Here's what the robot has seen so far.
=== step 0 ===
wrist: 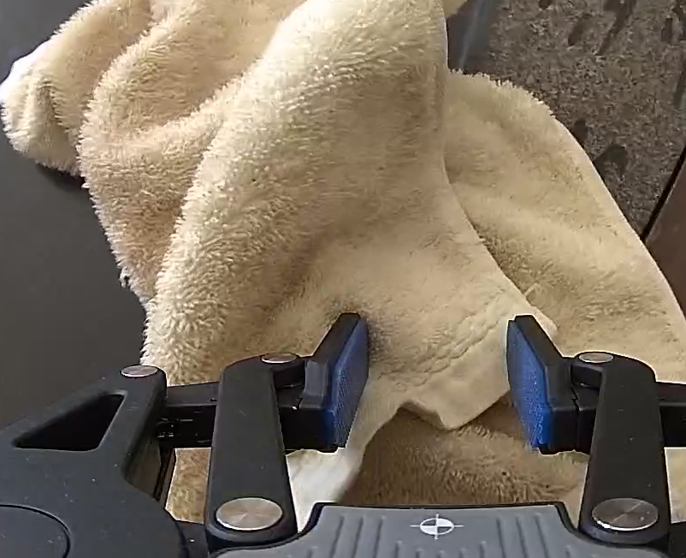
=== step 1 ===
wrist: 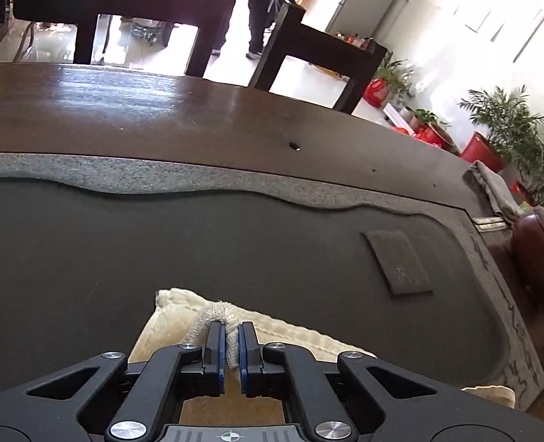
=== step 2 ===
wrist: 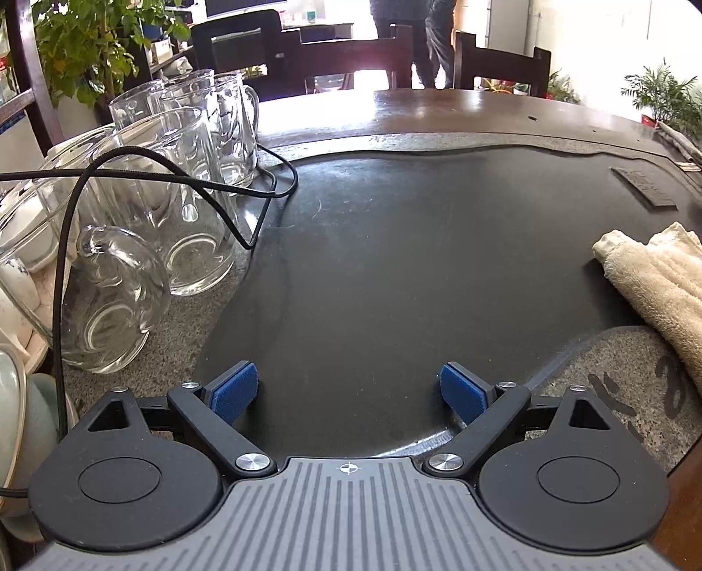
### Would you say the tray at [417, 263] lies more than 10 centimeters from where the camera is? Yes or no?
yes

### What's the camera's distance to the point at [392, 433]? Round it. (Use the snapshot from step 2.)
14 centimeters

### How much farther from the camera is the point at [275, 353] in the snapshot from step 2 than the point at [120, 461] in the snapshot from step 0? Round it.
9 centimeters

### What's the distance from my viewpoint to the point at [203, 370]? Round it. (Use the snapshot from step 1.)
9 centimeters

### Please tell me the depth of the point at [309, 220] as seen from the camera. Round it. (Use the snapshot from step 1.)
40 centimeters

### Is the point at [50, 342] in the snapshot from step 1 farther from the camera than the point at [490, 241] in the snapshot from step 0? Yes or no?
yes

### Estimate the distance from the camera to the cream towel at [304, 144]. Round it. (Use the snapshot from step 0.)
13 centimeters

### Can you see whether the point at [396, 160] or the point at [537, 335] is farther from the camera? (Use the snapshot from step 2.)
the point at [396, 160]

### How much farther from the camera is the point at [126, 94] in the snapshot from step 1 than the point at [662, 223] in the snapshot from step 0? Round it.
21 centimeters

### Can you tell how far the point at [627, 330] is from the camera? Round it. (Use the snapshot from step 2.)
16 centimeters

